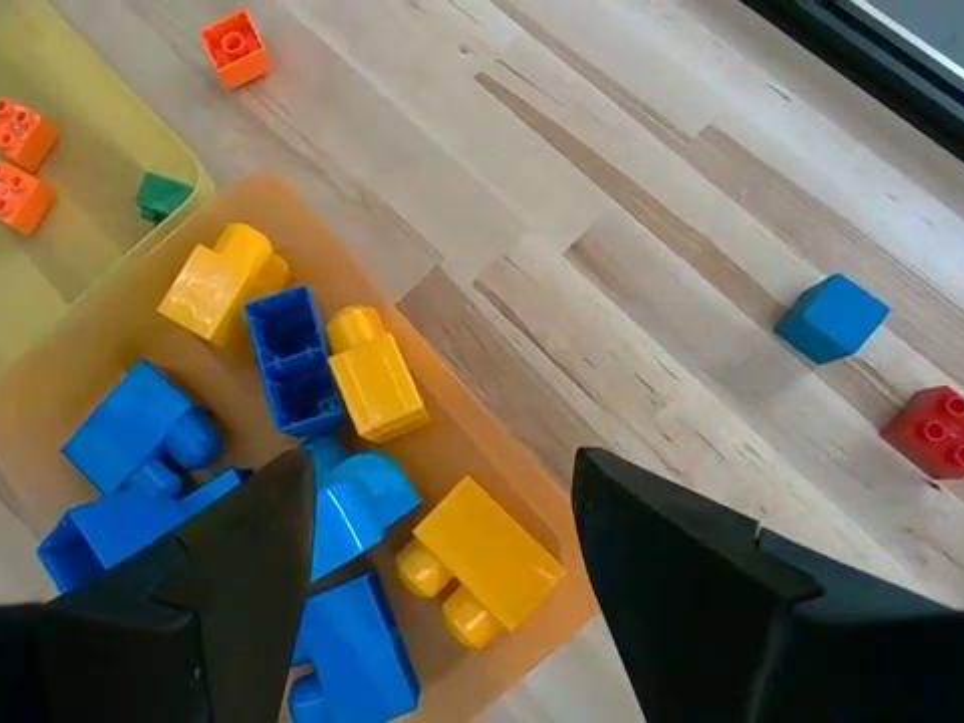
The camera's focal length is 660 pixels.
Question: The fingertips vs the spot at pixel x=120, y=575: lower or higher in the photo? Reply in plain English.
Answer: In the photo, the fingertips appear higher than the spot at pixel x=120, y=575.

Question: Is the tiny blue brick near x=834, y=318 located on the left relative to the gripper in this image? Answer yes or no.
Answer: no

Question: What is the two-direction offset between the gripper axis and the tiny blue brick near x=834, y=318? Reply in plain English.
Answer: Move the gripper 0.199 m to the right and 0.032 m down.

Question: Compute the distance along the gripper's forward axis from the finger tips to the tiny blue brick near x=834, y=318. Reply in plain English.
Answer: Looks like 0.200 m.

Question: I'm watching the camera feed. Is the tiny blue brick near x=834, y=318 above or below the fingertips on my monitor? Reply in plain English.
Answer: The tiny blue brick near x=834, y=318 appears above the fingertips in the picture.

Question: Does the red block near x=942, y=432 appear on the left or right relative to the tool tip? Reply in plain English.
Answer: Confirmed: right.

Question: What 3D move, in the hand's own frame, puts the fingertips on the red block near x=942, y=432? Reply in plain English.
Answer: The fingertips will meet the red block near x=942, y=432 after a gripper-frame move of 0.247 m to the right, 0.081 m down and 0.177 m forward.

